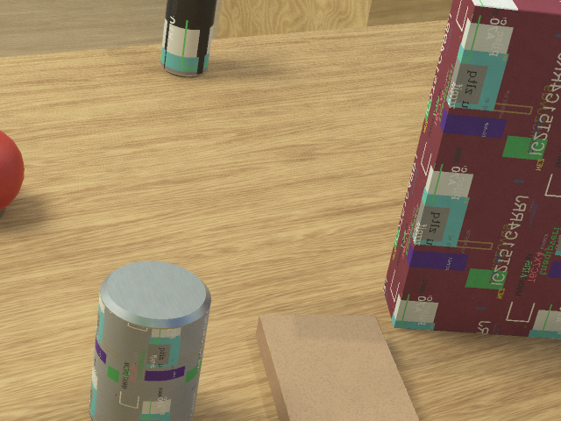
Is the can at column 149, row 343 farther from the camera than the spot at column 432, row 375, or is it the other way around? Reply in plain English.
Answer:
Looks like the spot at column 432, row 375.
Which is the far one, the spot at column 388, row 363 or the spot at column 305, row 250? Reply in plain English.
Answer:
Farther: the spot at column 305, row 250
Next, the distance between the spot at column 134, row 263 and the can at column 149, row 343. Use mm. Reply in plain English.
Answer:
68 mm or so.
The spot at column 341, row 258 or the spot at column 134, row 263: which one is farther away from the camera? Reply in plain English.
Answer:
The spot at column 341, row 258, it's more distant.
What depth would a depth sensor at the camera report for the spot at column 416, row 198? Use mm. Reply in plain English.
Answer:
Close to 964 mm.
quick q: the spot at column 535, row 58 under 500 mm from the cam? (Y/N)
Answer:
N
